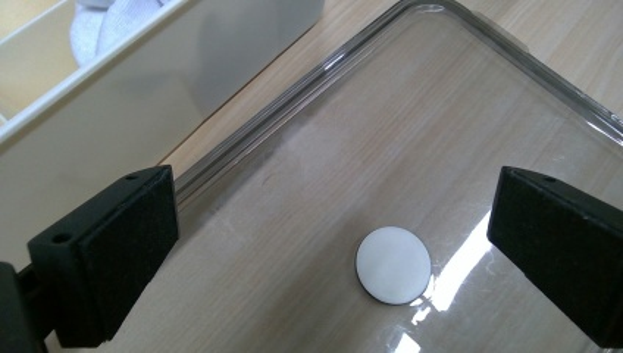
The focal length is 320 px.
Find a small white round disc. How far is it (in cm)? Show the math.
Location: (393, 264)
Edge pixels: (393, 227), (393, 303)
Size in pixels = 303 − 227 = 76 px
Physical size ≈ 3.5 cm
Distance from the camera = focal length × physical size / size in pixels = 320 × 3.5 / 76 = 14.7 cm
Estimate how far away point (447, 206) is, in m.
0.17
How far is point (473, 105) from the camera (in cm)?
18.4
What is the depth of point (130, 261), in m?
0.07
